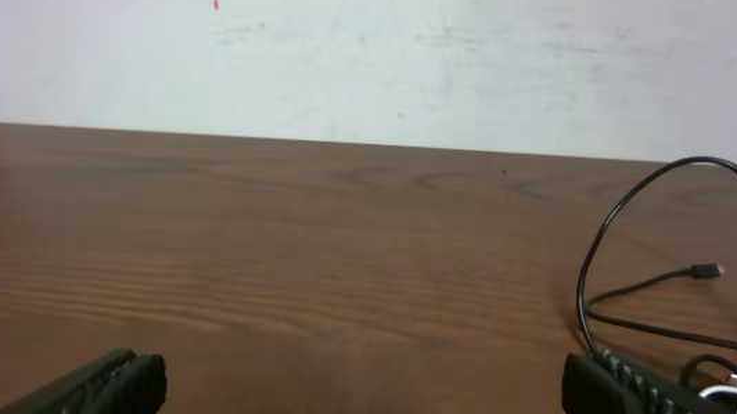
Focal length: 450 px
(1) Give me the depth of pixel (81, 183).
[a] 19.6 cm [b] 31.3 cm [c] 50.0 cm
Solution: c
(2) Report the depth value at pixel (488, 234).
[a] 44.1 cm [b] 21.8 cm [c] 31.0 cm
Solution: a
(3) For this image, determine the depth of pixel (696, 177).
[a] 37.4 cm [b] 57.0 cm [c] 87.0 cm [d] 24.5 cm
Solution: b
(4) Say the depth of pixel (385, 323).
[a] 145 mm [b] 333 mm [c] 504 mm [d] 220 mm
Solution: b
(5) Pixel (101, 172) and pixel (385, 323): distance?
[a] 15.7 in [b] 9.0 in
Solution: a
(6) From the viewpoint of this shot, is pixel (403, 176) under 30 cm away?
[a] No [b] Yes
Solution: a
